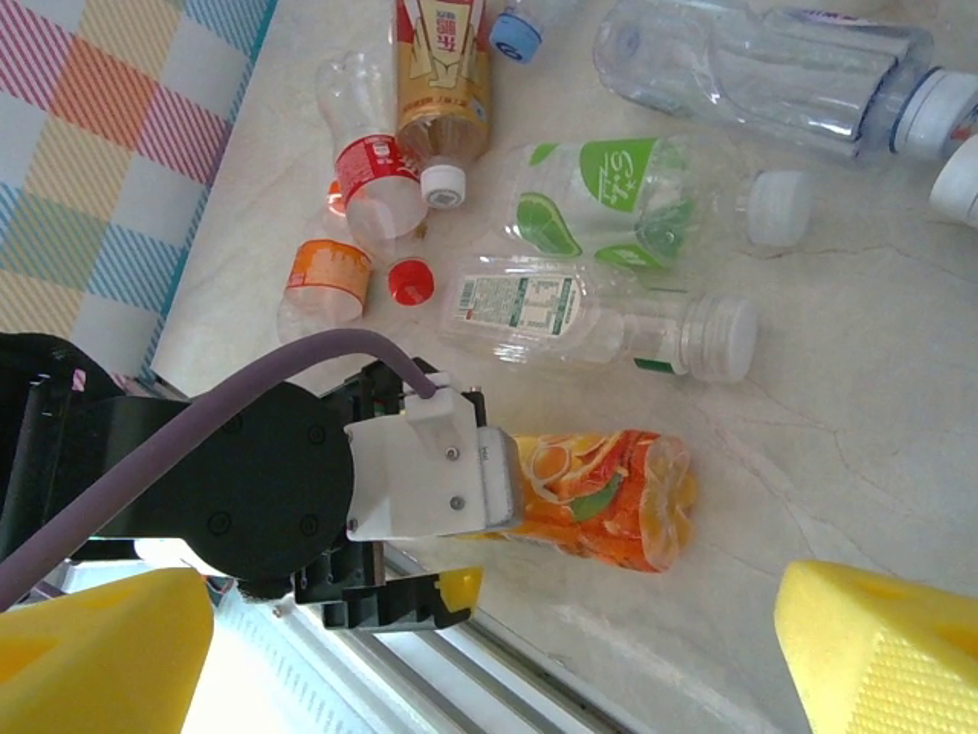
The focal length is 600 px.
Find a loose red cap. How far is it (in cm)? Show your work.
Position in the image: (410, 279)
Opposite edges: (388, 288), (433, 277)
Span in the image = sqrt((433 - 388)**2 + (288 - 277)**2) = 46 px
Physical span ~ 3.1 cm
Depth = focal length * physical span / span in the image = 600 * 3.1 / 46 = 40.4 cm
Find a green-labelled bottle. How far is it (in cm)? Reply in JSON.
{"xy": [596, 201], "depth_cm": 29.6}
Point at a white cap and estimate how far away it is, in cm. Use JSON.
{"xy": [725, 338], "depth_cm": 25.7}
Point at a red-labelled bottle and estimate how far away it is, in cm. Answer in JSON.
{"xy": [375, 175], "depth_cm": 41.8}
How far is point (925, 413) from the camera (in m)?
0.24
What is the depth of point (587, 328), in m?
0.29
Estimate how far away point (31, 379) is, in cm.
19.3
